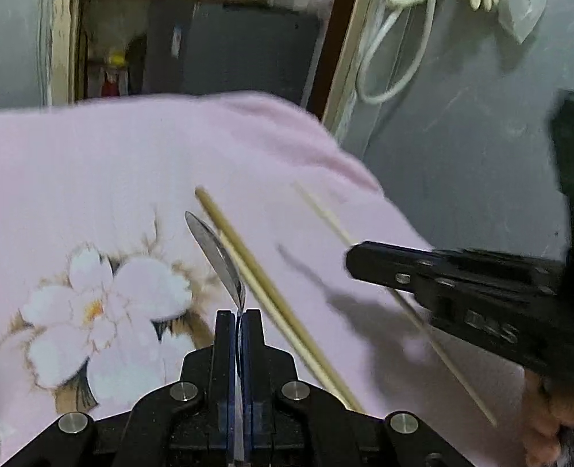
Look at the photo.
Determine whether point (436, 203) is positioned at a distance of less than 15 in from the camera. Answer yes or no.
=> No
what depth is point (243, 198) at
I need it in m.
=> 0.290 m
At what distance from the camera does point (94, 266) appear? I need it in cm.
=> 18.9 cm
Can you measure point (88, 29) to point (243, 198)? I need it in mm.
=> 1846 mm
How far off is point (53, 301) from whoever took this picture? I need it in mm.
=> 160 mm
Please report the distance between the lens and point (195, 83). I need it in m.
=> 1.025 m
